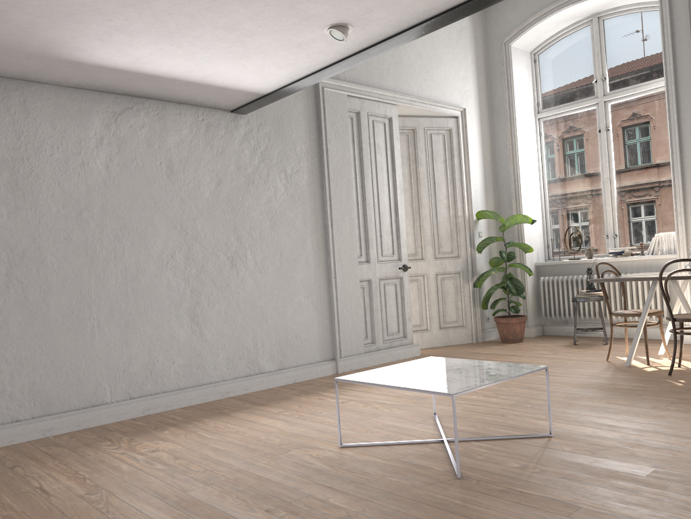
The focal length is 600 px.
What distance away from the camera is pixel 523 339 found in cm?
744

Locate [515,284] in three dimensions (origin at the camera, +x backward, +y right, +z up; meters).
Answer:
(-7.14, 2.03, -0.23)

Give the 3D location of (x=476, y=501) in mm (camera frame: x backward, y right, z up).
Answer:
(-2506, 550, -989)

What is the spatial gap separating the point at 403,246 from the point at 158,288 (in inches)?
114

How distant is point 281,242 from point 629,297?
405 cm

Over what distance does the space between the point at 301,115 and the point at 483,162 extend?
296cm

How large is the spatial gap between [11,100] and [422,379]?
10.9 ft

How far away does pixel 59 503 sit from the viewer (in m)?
2.81

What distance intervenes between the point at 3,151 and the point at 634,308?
630 cm

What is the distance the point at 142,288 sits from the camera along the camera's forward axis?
4634 mm

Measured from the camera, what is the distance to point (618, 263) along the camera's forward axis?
7026mm

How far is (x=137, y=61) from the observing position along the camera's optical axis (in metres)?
3.93

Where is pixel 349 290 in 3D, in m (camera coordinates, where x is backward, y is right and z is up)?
(-6.07, 0.04, -0.27)

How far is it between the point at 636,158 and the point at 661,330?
251cm

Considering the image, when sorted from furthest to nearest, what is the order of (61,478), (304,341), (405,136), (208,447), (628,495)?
(405,136)
(304,341)
(208,447)
(61,478)
(628,495)

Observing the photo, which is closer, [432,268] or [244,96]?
[244,96]

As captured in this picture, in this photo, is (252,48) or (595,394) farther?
(595,394)

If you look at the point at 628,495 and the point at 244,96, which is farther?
the point at 244,96

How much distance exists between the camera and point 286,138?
564cm

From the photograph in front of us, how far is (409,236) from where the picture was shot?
23.7ft

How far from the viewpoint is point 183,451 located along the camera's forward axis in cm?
353

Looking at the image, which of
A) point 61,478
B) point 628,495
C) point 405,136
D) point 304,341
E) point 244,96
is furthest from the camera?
point 405,136

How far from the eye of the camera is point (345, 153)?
20.1ft
